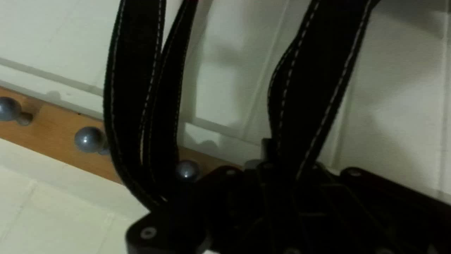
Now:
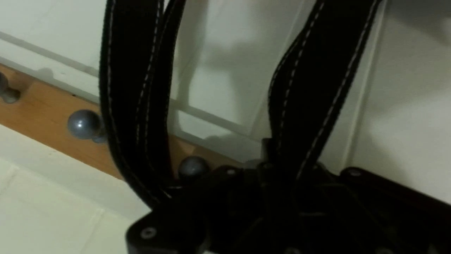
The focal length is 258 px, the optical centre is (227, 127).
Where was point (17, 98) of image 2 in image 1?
[30, 120]
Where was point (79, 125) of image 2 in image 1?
[85, 141]
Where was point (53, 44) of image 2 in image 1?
[59, 67]
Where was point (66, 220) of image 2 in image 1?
[82, 227]
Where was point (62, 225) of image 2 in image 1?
[79, 232]
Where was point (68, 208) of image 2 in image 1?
[82, 216]
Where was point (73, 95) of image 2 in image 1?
[79, 113]
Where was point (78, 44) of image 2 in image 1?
[81, 65]
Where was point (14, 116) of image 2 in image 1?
[29, 137]
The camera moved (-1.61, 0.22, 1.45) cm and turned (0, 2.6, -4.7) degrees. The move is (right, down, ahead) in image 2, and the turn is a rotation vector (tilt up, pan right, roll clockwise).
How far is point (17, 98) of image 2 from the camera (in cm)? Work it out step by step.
In image 1: (30, 120)
Lens distortion: small
Corrected for the turn = (30, 120) rotated by (0, -2.6, 4.7) degrees = (12, 103)
Disparity in x = 12 - 17 = -5 px, too small to triangulate
Depth by eye ≈ 19.8 cm
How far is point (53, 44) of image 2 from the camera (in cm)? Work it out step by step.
In image 1: (59, 67)
Lens distortion: small
Corrected for the turn = (59, 67) rotated by (0, -2.6, 4.7) degrees = (48, 51)
Disparity in y = 51 - 44 = 7 px, too small to triangulate
Depth by eye ≈ 26.6 cm
